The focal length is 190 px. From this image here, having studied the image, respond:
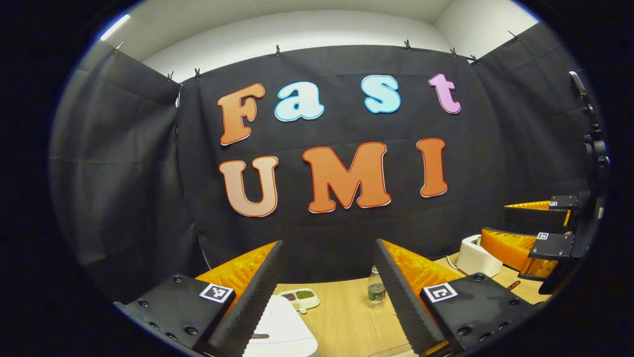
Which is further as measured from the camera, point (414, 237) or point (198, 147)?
point (198, 147)

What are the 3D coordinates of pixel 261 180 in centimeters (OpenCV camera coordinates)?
(-25.7, 1.4, 83.5)

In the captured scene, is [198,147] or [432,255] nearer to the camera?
[432,255]

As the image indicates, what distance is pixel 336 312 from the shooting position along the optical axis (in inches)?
19.95

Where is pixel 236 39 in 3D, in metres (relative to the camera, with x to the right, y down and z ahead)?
(-0.591, -1.078, 0.868)

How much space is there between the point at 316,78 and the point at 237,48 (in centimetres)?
67.6

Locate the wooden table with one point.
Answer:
[346, 318]

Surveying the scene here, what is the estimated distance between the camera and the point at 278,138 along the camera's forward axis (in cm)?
81.6

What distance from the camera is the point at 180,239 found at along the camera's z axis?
76.1cm

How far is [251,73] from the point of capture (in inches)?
33.07

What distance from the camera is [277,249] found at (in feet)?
0.455

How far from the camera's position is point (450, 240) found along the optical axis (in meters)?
0.747

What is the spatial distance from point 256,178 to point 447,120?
100.8 centimetres

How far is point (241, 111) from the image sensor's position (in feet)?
2.766

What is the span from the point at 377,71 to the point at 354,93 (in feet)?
0.685

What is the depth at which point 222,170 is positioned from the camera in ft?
2.857

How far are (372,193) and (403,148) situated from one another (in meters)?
0.268
